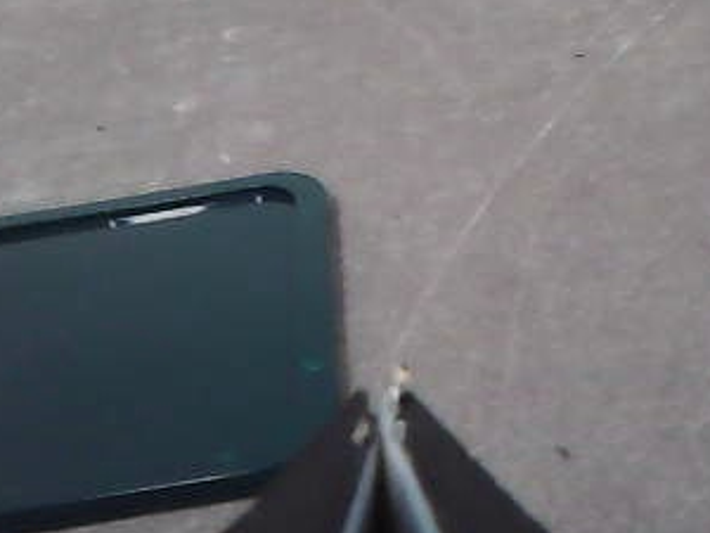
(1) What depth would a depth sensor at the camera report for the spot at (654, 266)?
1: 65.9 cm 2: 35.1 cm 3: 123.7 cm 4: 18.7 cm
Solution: 2: 35.1 cm
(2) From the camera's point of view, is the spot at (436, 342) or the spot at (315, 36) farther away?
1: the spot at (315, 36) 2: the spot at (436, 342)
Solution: 1: the spot at (315, 36)
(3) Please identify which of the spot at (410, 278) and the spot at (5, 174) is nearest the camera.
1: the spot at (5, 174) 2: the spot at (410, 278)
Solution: 2: the spot at (410, 278)
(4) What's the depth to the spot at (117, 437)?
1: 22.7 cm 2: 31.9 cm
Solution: 2: 31.9 cm
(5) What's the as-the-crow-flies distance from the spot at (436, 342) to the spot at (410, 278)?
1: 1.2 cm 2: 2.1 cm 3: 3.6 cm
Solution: 3: 3.6 cm
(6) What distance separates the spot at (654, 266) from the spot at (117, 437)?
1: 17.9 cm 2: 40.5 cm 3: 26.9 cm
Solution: 1: 17.9 cm
